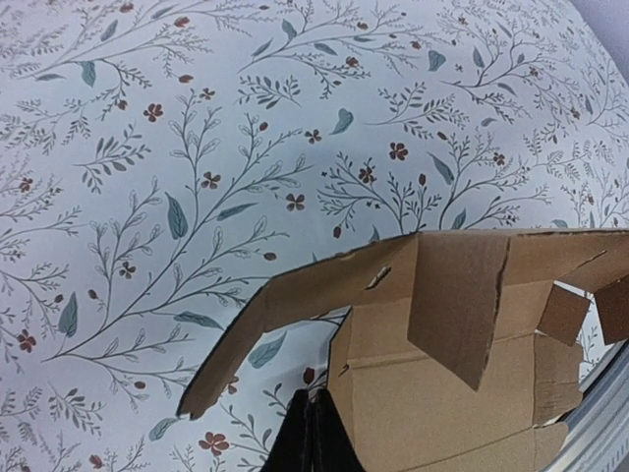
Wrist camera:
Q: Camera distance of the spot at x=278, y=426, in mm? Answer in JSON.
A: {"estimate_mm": 199}
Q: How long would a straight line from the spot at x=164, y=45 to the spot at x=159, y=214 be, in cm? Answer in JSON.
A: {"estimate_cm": 16.0}
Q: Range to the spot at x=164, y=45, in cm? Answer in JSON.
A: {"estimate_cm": 25.0}
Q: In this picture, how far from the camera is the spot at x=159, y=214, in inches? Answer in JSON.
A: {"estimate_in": 8.6}
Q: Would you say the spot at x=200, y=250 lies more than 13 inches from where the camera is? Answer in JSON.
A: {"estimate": false}
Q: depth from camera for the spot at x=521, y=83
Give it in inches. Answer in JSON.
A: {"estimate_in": 11.9}
